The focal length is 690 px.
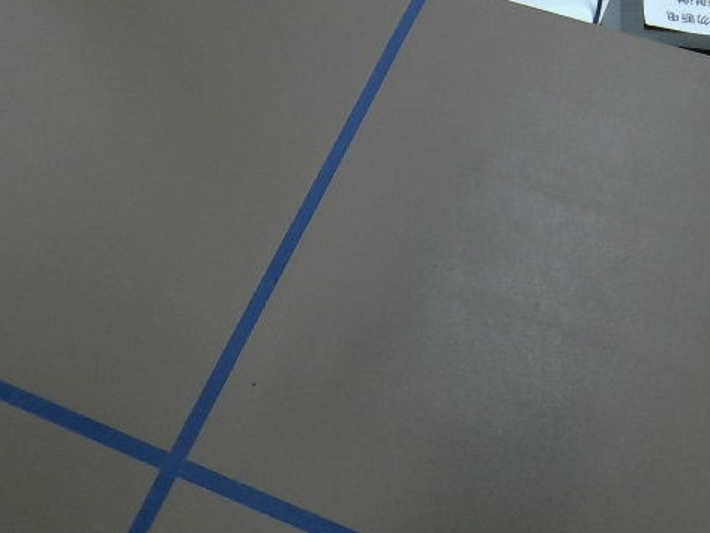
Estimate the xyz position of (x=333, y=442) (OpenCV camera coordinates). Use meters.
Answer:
(-0.011, 0.096, 0.377)

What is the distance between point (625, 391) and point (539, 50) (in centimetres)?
25.6

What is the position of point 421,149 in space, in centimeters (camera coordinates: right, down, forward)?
(4.4, -7.8, 46.6)

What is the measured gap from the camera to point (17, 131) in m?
0.478

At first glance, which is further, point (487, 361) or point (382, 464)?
point (487, 361)

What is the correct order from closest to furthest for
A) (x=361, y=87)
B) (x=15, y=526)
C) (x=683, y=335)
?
1. (x=15, y=526)
2. (x=683, y=335)
3. (x=361, y=87)

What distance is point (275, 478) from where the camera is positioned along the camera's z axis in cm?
36.8

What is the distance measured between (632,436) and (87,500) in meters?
0.295

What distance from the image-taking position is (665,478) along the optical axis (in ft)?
1.196

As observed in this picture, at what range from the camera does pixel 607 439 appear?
1.230 ft

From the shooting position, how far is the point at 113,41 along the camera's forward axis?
514 millimetres

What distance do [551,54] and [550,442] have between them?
28.1 centimetres

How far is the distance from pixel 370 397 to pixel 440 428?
0.140ft

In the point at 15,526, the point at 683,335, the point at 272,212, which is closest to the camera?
the point at 15,526

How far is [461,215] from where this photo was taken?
0.442m

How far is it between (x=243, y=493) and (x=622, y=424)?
0.209 m

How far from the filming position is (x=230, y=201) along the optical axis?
0.449 m

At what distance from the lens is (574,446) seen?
37.3 cm

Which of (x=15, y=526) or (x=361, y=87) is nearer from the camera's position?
(x=15, y=526)

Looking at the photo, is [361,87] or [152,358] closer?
[152,358]

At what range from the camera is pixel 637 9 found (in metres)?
0.569

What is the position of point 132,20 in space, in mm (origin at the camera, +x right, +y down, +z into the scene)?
(-165, -183, 524)

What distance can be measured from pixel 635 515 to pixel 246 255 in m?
0.264
